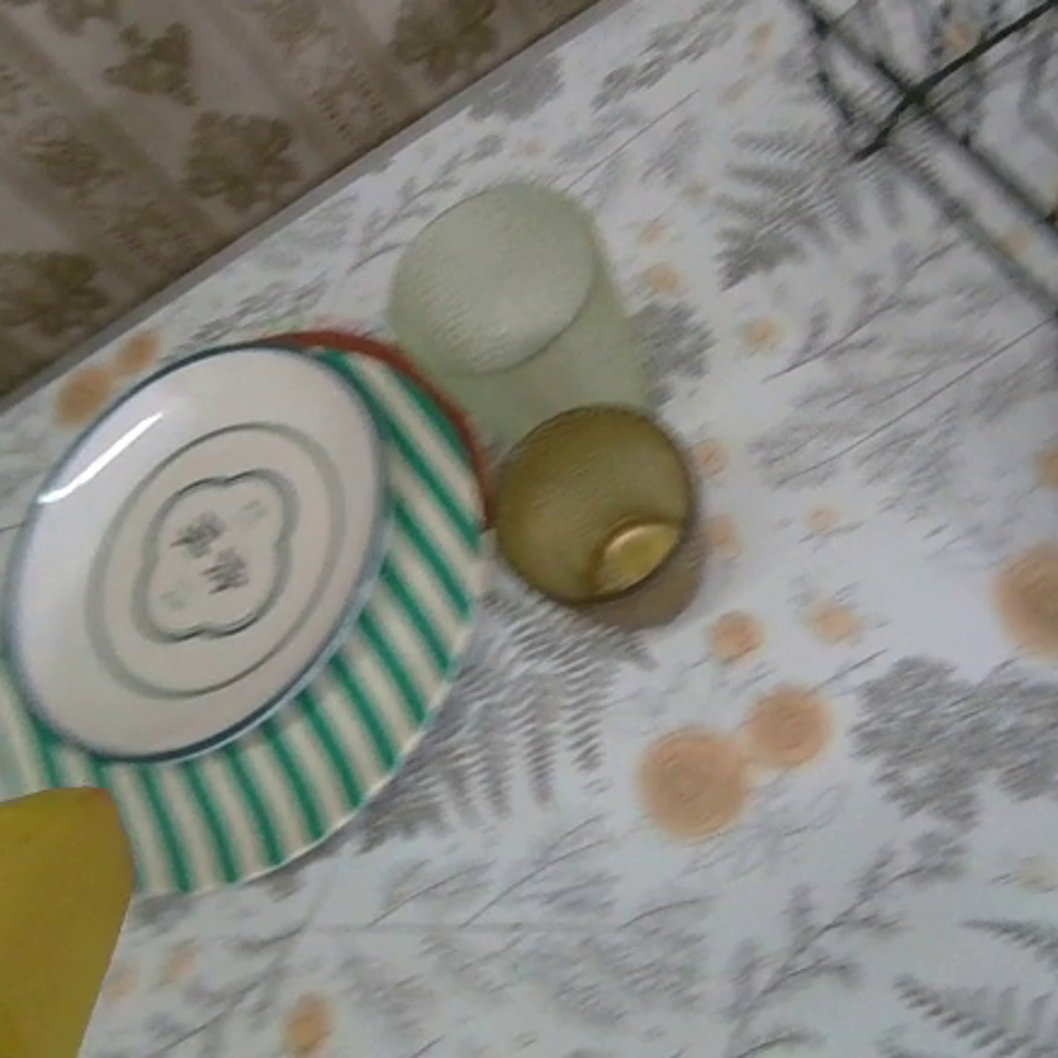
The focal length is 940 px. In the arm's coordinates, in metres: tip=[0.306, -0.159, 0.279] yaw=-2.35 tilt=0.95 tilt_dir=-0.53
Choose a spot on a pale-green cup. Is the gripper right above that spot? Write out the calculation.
Pale-green cup: pixel (506, 310)
Going straight down, the gripper lands at: (841, 901)
Gap right in the picture ≈ -0.098 m
Gap up in the picture ≈ 0.220 m
Picture right, in the arm's axes = (cos(yaw), sin(yaw)) = (cos(-2.35), sin(-2.35)) = (-0.703, -0.711)
Picture up, in the arm's axes = (-sin(yaw), cos(yaw)) = (0.711, -0.703)
Move = gap right · picture right + gap up · picture up = -0.098 · (-0.703, -0.711) + 0.220 · (0.711, -0.703) = (0.225, -0.085) m
Goal = tip + move = (0.306, -0.159) + (0.225, -0.085) = (0.531, -0.244) m
Length of the move = √(0.225² + (-0.085)²) = 0.241 m
Lined up (within 0.02 m)? 0.241 ≥ 0.02, so no
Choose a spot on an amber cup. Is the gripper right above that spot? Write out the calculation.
Amber cup: pixel (597, 503)
Going straight down, the gripper lands at: (841, 901)
Gap right in the picture ≈ -0.075 m
Gap up in the picture ≈ 0.148 m
Picture right, in the arm's axes = (cos(yaw), sin(yaw)) = (cos(-2.35), sin(-2.35)) = (-0.703, -0.711)
Picture up, in the arm's axes = (-sin(yaw), cos(yaw)) = (0.711, -0.703)
Move = gap right · picture right + gap up · picture up = -0.075 · (-0.703, -0.711) + 0.148 · (0.711, -0.703) = (0.158, -0.051) m
Goal = tip + move = (0.306, -0.159) + (0.158, -0.051) = (0.464, -0.210) m
Length of the move = √(0.158² + (-0.051)²) = 0.166 m
Lined up (within 0.02 m)? 0.166 ≥ 0.02, so no
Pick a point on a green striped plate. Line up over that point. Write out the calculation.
Green striped plate: pixel (349, 721)
Going straight down, the gripper lands at: (841, 901)
Gap right in the picture ≈ -0.183 m
Gap up in the picture ≈ 0.070 m
Picture right, in the arm's axes = (cos(yaw), sin(yaw)) = (cos(-2.35), sin(-2.35)) = (-0.703, -0.711)
Picture up, in the arm's axes = (-sin(yaw), cos(yaw)) = (0.711, -0.703)
Move = gap right · picture right + gap up · picture up = -0.183 · (-0.703, -0.711) + 0.070 · (0.711, -0.703) = (0.178, 0.081) m
Goal = tip + move = (0.306, -0.159) + (0.178, 0.081) = (0.484, -0.078) m
Length of the move = √(0.178² + 0.081²) = 0.196 m
Lined up before the move (within 0.02 m)? 0.196 ≥ 0.02, so no
